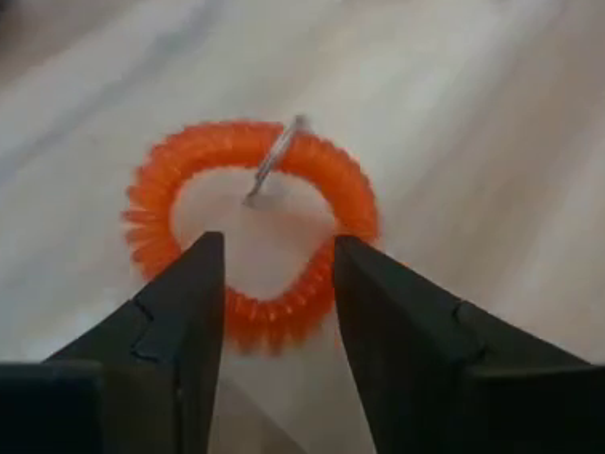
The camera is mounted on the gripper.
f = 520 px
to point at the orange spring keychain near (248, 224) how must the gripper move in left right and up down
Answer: Left: 0.7 cm, up: 0.4 cm.
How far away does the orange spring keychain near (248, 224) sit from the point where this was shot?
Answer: 11.6 cm.
